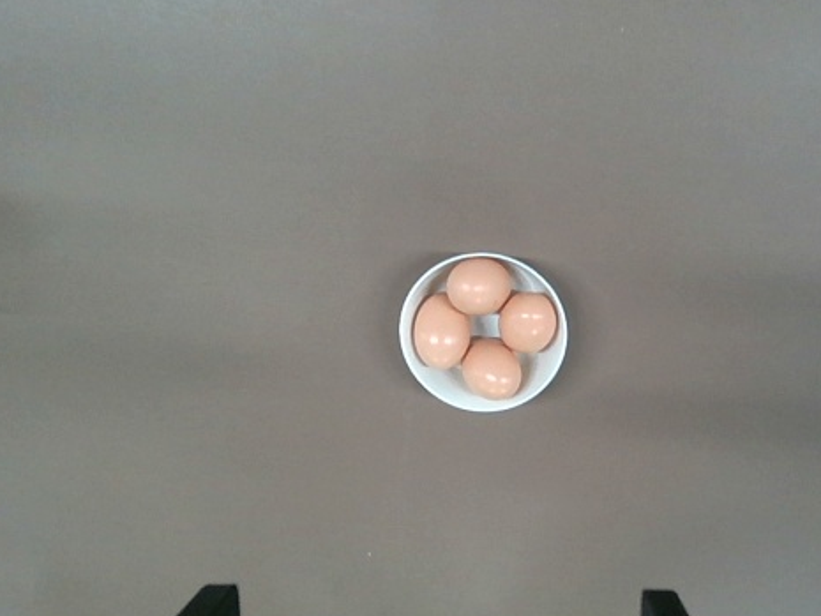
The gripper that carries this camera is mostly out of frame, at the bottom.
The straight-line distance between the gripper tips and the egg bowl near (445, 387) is 34.9 cm.
